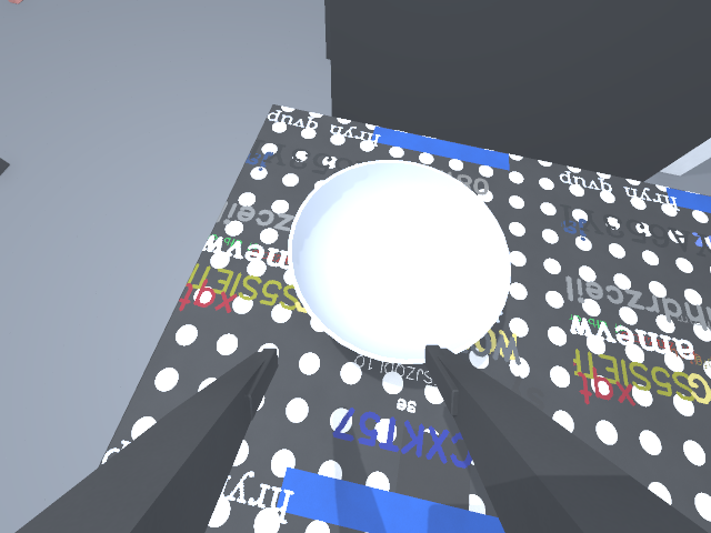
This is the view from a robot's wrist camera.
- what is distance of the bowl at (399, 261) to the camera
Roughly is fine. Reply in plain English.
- 27cm, roughly.
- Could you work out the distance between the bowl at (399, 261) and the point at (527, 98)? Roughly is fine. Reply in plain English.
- approx 57cm
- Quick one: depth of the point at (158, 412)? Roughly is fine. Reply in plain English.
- 21cm from the camera.
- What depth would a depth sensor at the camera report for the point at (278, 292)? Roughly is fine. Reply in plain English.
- 25cm or so.
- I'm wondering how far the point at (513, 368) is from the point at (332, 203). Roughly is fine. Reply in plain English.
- Straight line: 21cm.
